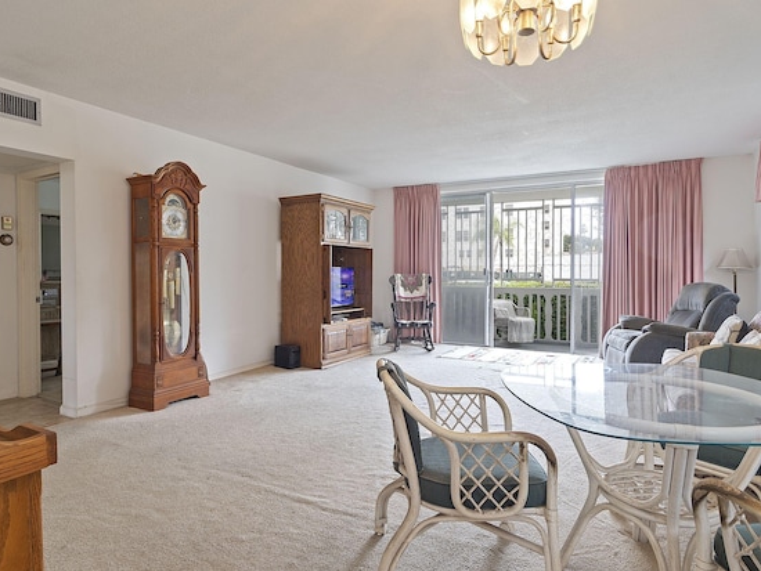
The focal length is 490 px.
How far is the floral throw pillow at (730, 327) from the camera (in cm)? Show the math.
Endpoints: (736, 314), (713, 345)
True size ≈ 27.7 cm
Apparent size = sqrt((736 - 713)^2 + (345 - 314)^2) = 39 px
Distance from the camera = focal length * true size / apparent size = 490 * 27.7 / 39 = 348.0 cm
